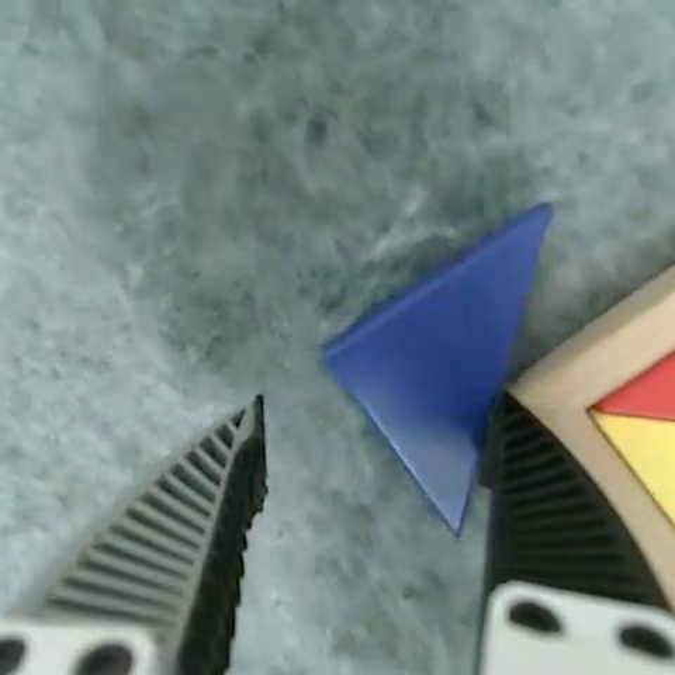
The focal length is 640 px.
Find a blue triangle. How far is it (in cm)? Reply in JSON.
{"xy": [423, 359], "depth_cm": 12.3}
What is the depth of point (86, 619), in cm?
7.6
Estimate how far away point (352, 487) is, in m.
0.14
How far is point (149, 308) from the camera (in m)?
0.14
